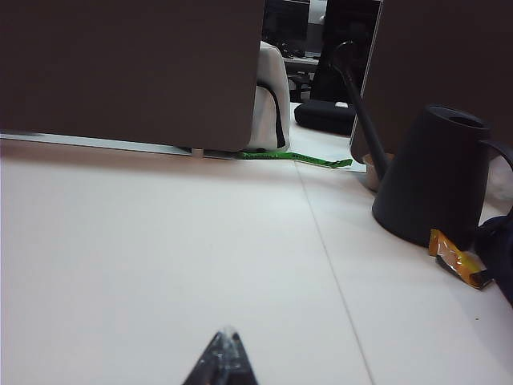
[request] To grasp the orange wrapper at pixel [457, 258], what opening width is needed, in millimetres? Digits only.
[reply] 32
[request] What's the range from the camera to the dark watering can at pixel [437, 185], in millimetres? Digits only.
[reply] 479
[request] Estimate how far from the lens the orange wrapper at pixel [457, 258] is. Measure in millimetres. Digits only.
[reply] 454
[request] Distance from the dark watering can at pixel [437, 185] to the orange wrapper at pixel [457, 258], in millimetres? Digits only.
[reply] 95
